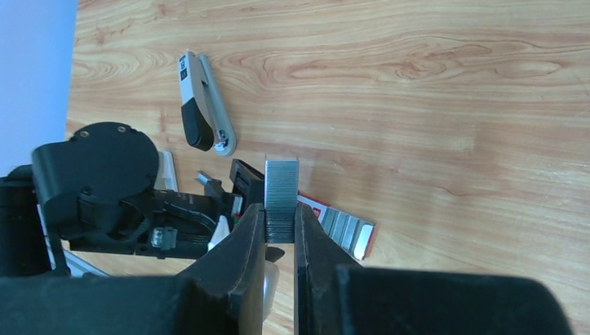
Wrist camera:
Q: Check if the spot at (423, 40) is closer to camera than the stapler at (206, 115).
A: Yes.
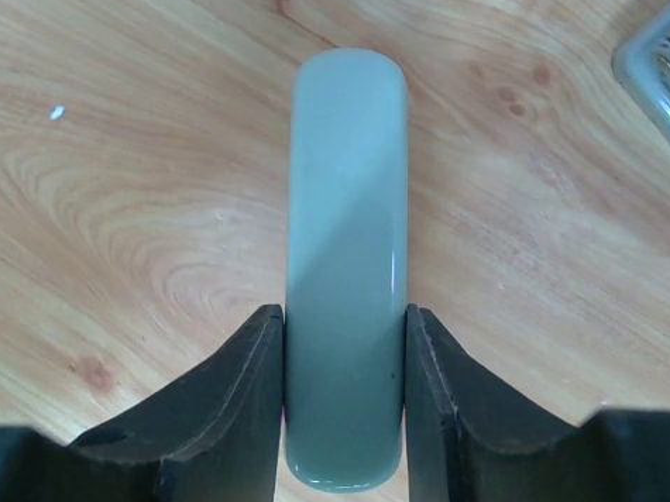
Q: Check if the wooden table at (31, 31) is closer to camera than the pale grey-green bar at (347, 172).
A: No.
